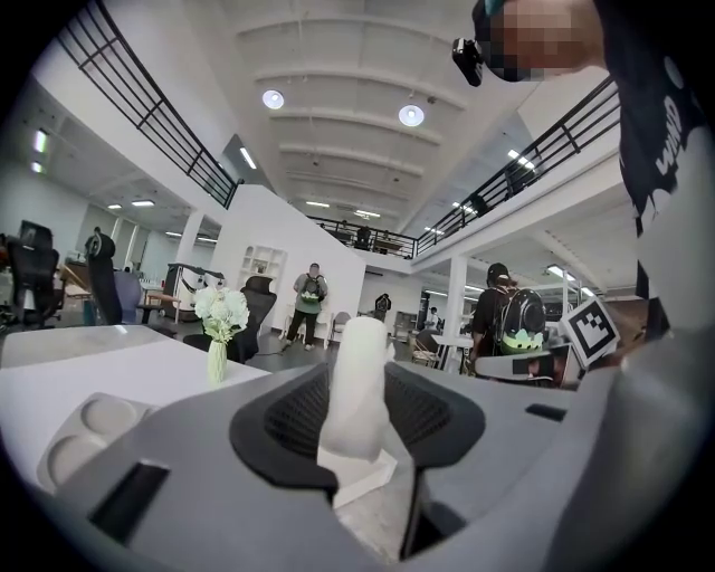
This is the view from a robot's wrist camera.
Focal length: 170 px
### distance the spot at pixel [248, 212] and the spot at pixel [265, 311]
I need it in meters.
approx. 3.504 meters

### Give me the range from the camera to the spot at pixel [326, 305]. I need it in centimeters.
approx. 395.0 centimeters

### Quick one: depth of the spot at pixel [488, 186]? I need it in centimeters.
approx. 266.5 centimeters

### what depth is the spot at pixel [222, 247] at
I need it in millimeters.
approx. 3468 millimeters

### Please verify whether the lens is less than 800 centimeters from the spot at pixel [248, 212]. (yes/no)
yes

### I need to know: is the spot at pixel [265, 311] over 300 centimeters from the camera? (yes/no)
no

